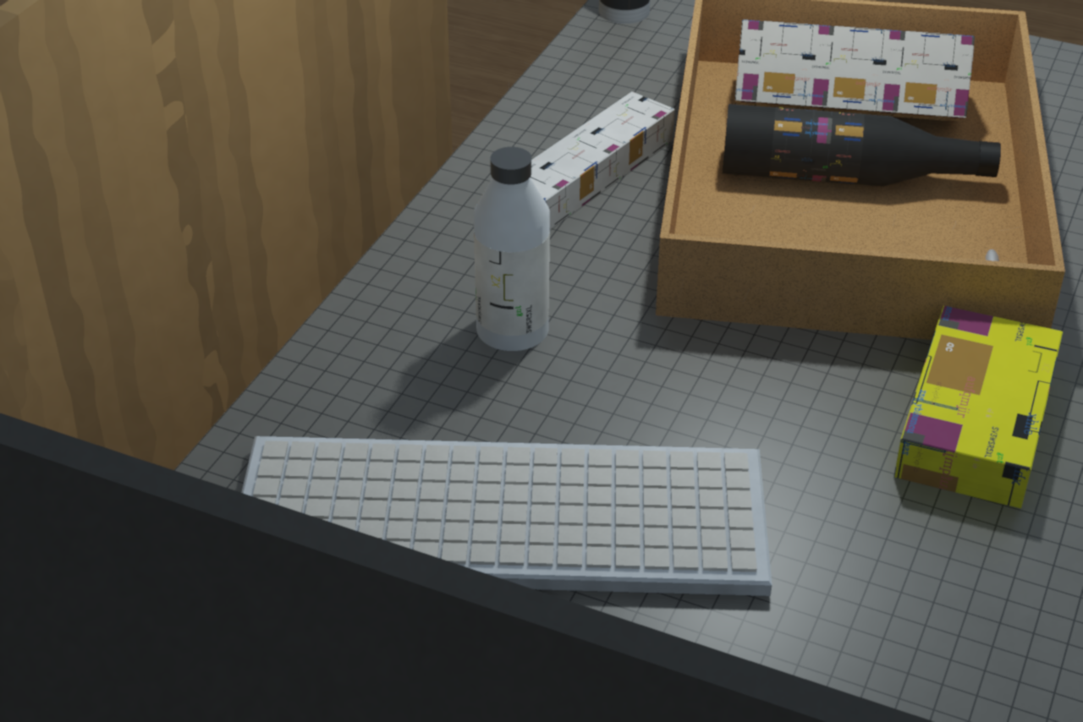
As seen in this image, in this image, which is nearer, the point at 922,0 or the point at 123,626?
the point at 123,626

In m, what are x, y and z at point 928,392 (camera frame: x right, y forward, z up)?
(0.275, 1.233, -0.023)

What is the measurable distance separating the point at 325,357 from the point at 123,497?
42.3 centimetres

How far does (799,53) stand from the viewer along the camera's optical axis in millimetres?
1523

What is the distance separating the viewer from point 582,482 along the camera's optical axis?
3.908 feet

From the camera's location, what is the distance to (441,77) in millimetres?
2025

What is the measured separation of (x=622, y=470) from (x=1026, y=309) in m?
0.348

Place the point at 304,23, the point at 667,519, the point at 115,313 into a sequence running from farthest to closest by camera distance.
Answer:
1. the point at 304,23
2. the point at 115,313
3. the point at 667,519

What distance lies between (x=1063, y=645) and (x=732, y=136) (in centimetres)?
54.7

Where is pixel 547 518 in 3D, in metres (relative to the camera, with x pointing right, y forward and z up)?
(0.004, 1.164, -0.106)

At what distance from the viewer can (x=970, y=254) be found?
55.86 inches

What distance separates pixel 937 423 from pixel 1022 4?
2358 mm

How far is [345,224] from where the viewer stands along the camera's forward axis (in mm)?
1892

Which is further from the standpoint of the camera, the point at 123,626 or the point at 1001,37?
the point at 1001,37

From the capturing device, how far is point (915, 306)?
4.333ft

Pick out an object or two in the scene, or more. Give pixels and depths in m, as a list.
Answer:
- bottle (845, 148): 1.457 m

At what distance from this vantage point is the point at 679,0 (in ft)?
5.763

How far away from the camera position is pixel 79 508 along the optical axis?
3.052ft
